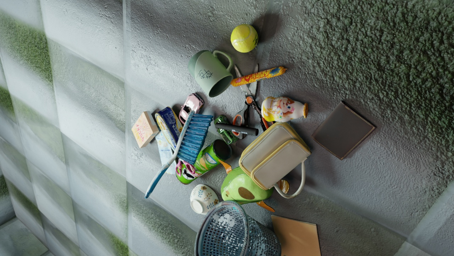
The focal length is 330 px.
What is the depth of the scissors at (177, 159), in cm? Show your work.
Edges: (169, 143), (169, 173)
Physical size across the view ~ 9.7 cm
Size in the image = 173 - 143 = 30 px
Distance = focal length * physical size / size in the image = 330 * 9.7 / 30 = 106.7 cm
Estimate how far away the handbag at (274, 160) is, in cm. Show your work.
Edges: (255, 139), (301, 190)
Physical size across the view ~ 17.6 cm
Size in the image = sqrt((301 - 255)**2 + (190 - 139)**2) = 69 px
Distance = focal length * physical size / size in the image = 330 * 17.6 / 69 = 84.2 cm
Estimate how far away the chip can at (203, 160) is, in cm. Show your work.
Edges: (177, 178), (230, 145)
Physical size across the view ~ 20.2 cm
Size in the image = sqrt((230 - 177)**2 + (178 - 145)**2) = 62 px
Distance = focal length * physical size / size in the image = 330 * 20.2 / 62 = 107.5 cm
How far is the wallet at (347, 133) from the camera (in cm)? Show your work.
Edges: (359, 113), (327, 150)
Physical size across the view ~ 11.4 cm
Size in the image = sqrt((359 - 327)**2 + (150 - 113)**2) = 49 px
Distance = focal length * physical size / size in the image = 330 * 11.4 / 49 = 76.8 cm
